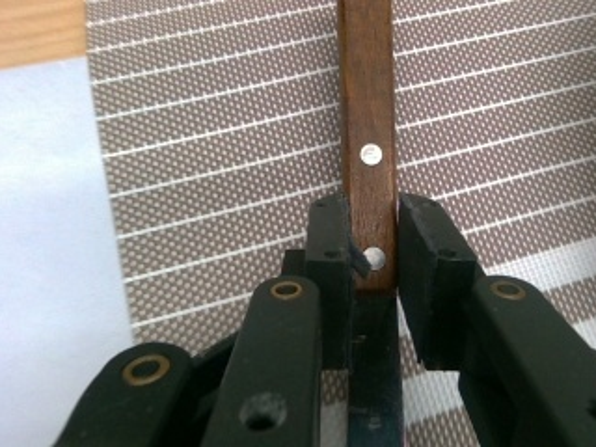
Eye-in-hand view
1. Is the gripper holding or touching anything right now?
Yes, its black jaws are around the end of a brown, riveted handle.
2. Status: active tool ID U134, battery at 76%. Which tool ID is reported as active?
U134
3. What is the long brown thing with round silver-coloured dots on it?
It looks like a wooden handle with metal rivets, like a knife's.
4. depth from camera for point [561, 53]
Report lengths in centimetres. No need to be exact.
about 13 centimetres
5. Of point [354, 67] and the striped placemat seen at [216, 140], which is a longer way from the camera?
the striped placemat seen at [216, 140]
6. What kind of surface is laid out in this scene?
A woven mat with light stripes
